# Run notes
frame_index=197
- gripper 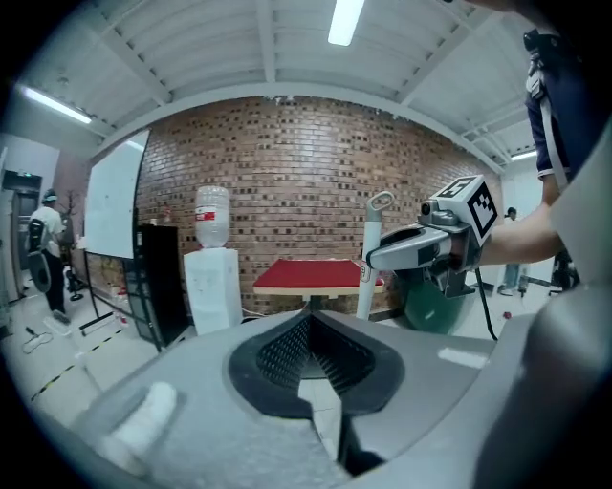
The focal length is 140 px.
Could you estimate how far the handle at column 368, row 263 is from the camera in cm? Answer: about 16.6 cm
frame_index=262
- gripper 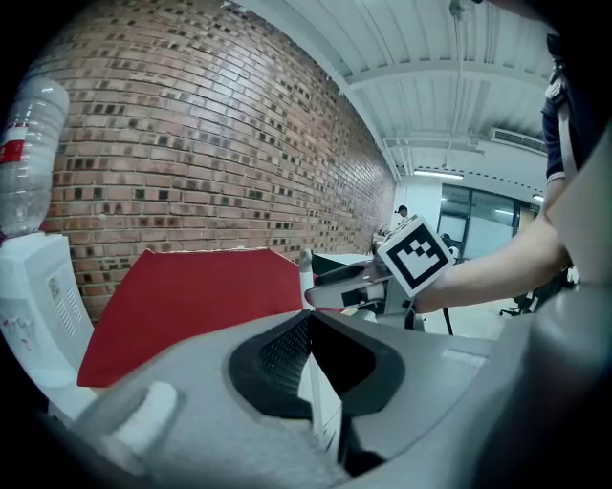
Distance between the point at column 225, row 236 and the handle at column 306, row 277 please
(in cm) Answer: about 66.5 cm
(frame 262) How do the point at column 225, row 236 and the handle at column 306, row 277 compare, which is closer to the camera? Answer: the handle at column 306, row 277
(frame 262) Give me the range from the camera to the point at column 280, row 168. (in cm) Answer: about 87.0 cm
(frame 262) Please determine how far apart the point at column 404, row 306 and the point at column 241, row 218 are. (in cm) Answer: about 80.8 cm
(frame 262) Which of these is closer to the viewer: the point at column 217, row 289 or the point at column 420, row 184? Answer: the point at column 217, row 289
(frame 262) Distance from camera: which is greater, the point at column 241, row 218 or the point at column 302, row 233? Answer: the point at column 302, row 233
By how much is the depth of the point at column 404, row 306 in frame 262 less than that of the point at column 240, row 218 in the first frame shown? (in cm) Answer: 100.7 cm
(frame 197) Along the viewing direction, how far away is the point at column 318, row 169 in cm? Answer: about 119.4 cm
